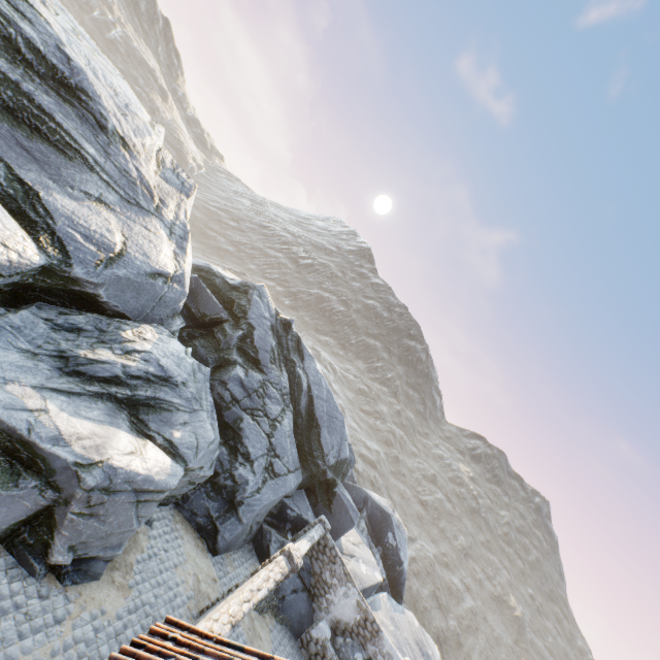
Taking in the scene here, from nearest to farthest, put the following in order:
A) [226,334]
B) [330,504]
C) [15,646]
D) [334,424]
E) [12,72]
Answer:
[15,646], [12,72], [226,334], [330,504], [334,424]

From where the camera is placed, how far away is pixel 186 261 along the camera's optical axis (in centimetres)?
1298

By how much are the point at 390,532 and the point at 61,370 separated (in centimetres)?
2301

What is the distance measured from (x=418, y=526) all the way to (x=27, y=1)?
61.3 meters

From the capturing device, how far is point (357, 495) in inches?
962

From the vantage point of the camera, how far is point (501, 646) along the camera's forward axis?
1804 inches

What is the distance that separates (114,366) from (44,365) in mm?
1487

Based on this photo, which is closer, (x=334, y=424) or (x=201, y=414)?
(x=201, y=414)

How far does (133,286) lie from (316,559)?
45.6 feet

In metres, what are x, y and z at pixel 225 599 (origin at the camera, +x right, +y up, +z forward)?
(-2.70, -6.95, 8.50)

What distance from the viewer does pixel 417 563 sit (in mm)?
41094

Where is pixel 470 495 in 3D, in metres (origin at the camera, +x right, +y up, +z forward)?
(32.93, -38.71, 77.19)

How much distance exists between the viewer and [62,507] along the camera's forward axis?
6.63m

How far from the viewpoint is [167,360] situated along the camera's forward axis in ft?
35.8

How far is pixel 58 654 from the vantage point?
6.19 m

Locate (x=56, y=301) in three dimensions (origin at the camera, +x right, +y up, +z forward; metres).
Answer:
(-7.62, 0.79, 9.19)

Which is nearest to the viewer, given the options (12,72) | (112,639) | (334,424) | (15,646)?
(15,646)

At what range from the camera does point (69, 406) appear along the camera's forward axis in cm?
760

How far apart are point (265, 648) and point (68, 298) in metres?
13.2

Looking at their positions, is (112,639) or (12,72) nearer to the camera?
(112,639)

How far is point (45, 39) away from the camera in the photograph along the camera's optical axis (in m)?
9.95

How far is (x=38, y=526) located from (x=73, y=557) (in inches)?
40.8

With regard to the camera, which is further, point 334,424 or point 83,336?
point 334,424
